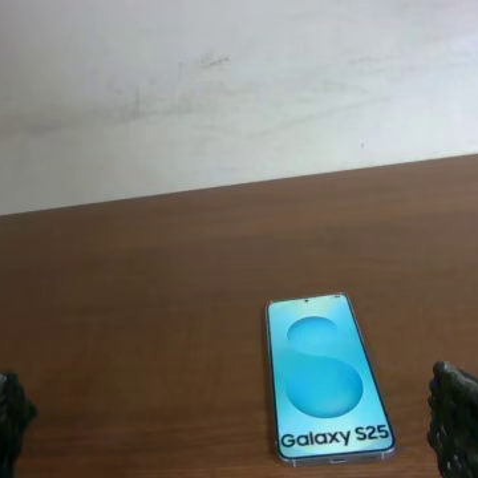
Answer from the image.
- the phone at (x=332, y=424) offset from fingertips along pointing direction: 12.0 cm
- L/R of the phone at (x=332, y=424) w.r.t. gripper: right
